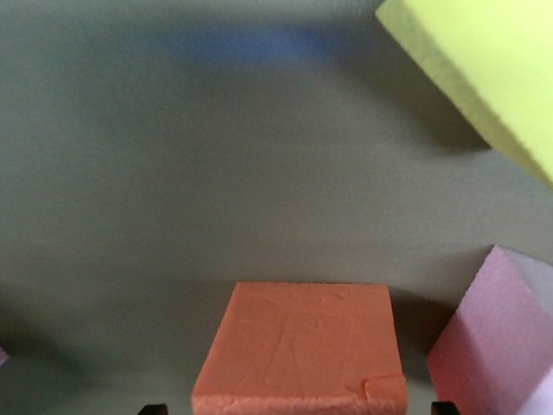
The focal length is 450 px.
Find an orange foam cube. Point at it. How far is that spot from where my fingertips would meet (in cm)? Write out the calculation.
Where the fingertips would meet: pixel (300, 408), depth ≈ 16.4 cm
Orange foam cube: pixel (298, 401), depth ≈ 12.0 cm
Ahead = object depth − fingertip depth = 12.0 − 16.4 = -4.4 cm
Right of the fingertips ≈ 0.2 cm
Down from the fingertips ≈ -1.8 cm
Straight-line distance = √(ahead² + right² + down²) = √((-4.4)² + 0.2² + (-1.8)²) = 4.8 cm
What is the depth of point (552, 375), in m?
0.11
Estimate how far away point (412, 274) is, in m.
0.17
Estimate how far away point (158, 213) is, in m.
0.16
